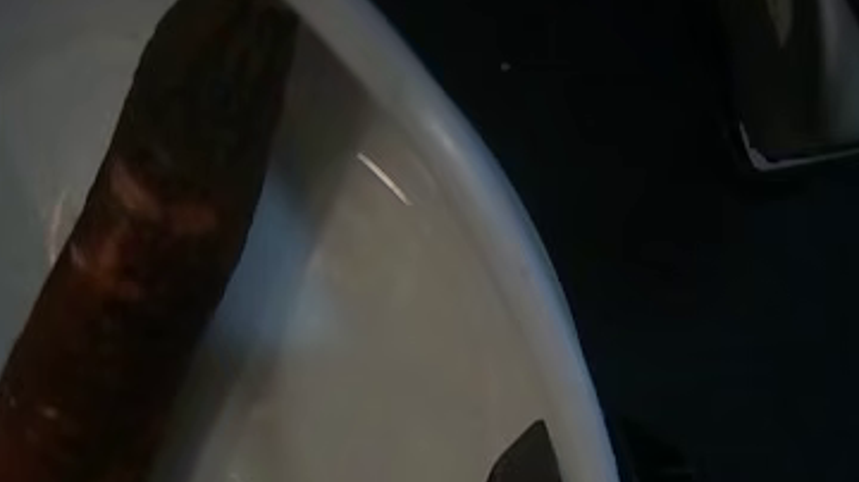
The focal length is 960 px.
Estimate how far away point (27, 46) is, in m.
0.122
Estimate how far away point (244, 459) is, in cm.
14.4
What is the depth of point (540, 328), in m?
0.071
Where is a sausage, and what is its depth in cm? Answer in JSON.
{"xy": [68, 447], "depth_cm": 13.3}
